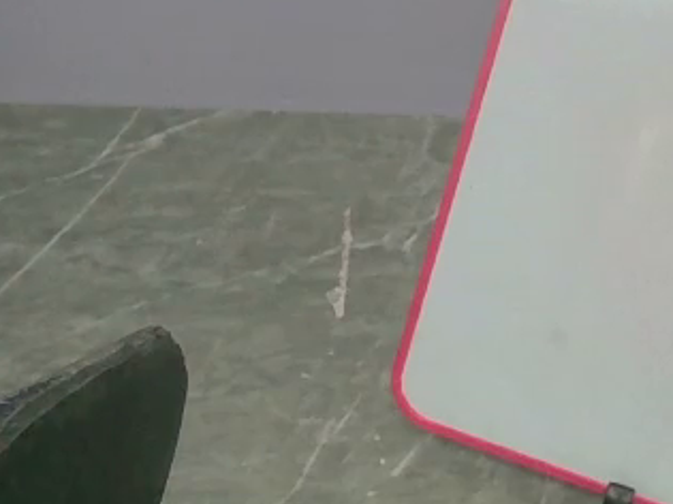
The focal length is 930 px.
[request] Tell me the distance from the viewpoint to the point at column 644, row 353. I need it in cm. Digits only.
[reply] 44.0
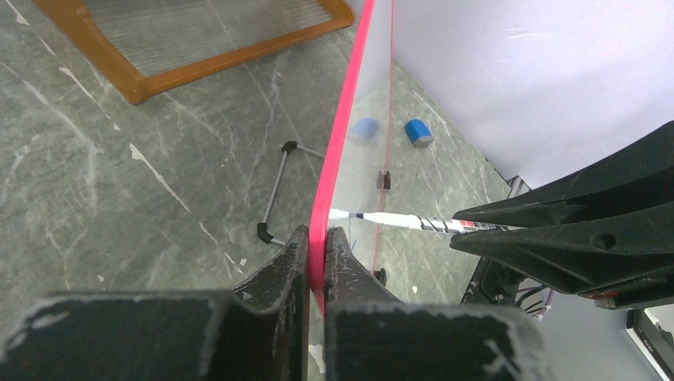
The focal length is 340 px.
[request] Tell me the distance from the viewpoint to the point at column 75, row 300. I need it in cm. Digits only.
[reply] 3.4
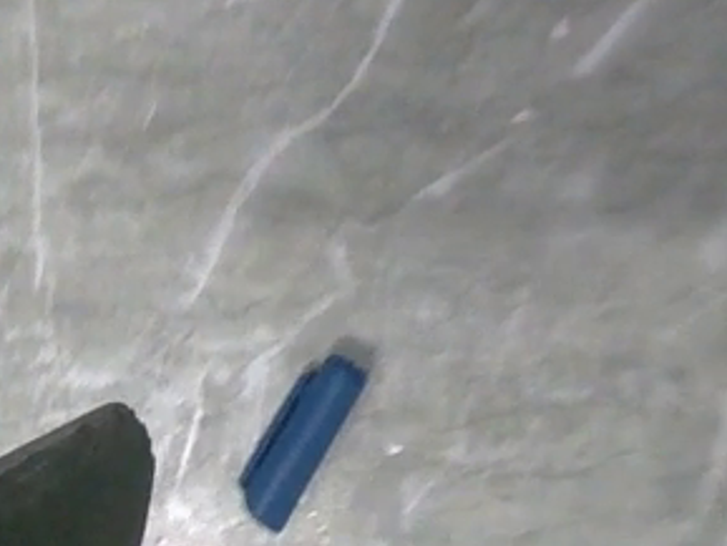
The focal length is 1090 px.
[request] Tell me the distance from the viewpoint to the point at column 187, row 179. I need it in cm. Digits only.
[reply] 25.3
